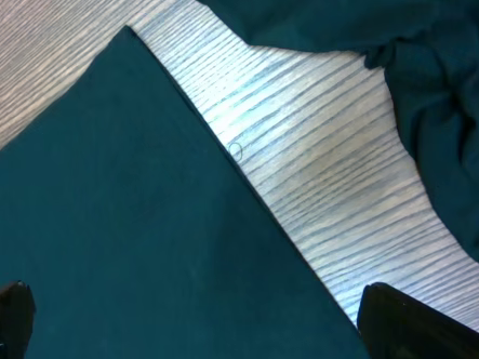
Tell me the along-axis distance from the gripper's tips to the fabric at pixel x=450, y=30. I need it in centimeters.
16.5 centimeters.

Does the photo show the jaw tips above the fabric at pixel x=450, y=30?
No.

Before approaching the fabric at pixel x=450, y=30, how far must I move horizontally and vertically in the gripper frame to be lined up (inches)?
You'd move 6.3 inches right and 2.4 inches up.

